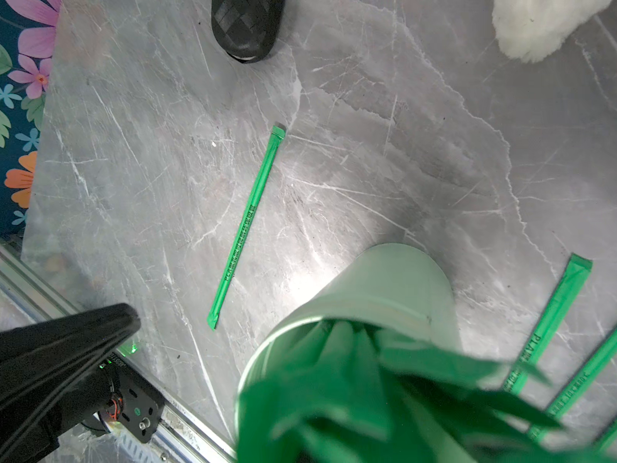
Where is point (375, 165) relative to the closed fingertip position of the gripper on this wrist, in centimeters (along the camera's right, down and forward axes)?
(4.9, -10.6, 13.8)

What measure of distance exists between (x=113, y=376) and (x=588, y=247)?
554 millimetres

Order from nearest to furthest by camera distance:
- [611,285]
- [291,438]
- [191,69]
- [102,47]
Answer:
[291,438] < [611,285] < [191,69] < [102,47]

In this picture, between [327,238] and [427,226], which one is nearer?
[427,226]

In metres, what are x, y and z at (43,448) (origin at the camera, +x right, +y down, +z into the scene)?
(-0.281, 0.217, 0.329)

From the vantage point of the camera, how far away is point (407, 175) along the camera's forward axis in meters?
0.22

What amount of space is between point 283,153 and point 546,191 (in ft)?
0.77

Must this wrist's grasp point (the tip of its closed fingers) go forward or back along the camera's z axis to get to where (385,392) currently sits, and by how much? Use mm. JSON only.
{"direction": "back", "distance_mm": 26}

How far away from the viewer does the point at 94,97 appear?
379 mm

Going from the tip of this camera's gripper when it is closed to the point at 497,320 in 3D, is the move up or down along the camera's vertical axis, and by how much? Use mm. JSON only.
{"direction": "down", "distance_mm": 22}

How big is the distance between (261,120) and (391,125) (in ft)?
0.44

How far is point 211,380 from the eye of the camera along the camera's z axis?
0.35m

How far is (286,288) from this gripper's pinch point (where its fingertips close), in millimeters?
195

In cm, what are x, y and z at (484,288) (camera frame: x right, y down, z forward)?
(15.1, 4.6, 20.5)

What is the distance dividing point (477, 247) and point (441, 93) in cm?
12.5

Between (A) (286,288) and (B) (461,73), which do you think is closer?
(B) (461,73)

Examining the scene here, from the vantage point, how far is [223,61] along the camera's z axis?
29.0 centimetres

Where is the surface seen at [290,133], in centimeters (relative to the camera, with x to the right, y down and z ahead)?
(-1.6, -9.3, 26.6)

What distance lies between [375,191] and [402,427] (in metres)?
0.19

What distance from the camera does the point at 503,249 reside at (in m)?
0.20

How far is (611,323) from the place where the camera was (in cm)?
17.0

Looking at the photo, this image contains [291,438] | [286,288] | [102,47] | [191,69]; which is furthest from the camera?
[102,47]

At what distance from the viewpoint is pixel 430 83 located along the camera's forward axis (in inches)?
8.10

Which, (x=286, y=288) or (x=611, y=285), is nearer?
(x=611, y=285)

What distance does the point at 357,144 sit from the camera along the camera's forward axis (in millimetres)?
238

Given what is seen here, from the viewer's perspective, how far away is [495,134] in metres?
0.19
